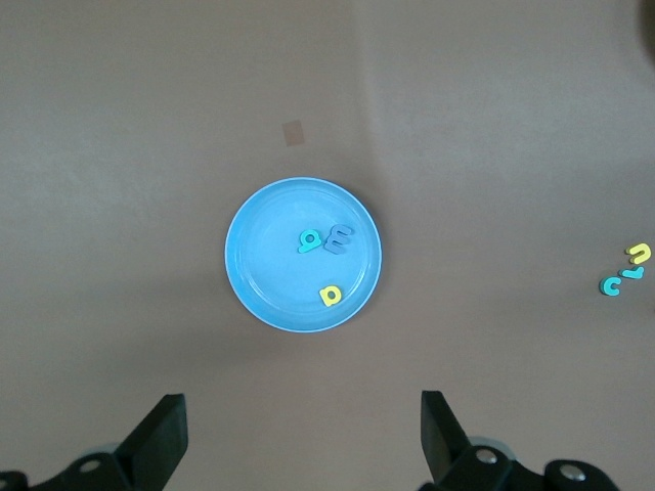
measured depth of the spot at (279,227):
0.515 meters.
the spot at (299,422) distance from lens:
0.556 meters.
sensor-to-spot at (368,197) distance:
0.514 meters.
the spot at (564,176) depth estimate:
0.505 meters.
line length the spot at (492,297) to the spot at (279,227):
0.297 meters.
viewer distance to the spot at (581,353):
0.534 meters.
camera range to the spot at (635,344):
0.531 meters.
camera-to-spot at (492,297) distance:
0.527 meters.
